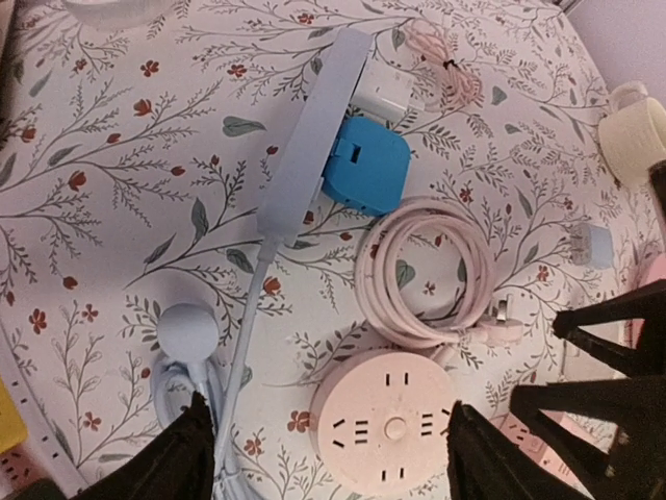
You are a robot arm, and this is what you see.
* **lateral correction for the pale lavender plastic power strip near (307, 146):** left
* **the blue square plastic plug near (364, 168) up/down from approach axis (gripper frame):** 32 mm up
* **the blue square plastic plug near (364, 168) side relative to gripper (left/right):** right
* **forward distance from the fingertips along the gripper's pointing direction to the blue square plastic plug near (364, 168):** 178 mm
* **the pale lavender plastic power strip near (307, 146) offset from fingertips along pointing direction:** 152 mm
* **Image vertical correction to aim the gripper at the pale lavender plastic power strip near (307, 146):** up
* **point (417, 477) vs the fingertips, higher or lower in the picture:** lower
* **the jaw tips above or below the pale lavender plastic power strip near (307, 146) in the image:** below
